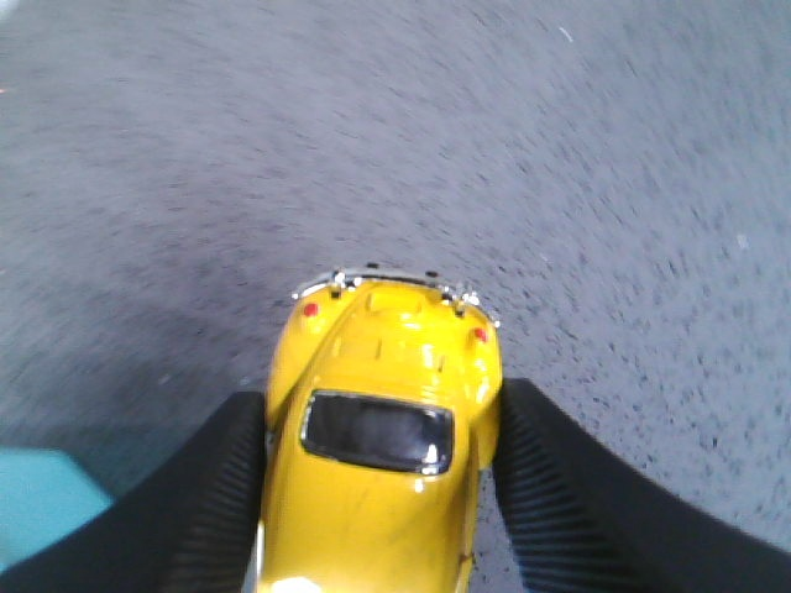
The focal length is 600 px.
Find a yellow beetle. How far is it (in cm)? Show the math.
Position in the image: (383, 407)
Edge pixels: (269, 427), (496, 436)
Apparent size = sqrt((496 - 269)**2 + (436 - 427)**2) = 227 px
Physical size ~ 4.2 cm
Depth = focal length * physical size / apparent size = 600 * 4.2 / 227 = 11.1 cm
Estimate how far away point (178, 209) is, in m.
0.330
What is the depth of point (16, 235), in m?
0.346
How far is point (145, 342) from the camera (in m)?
0.321
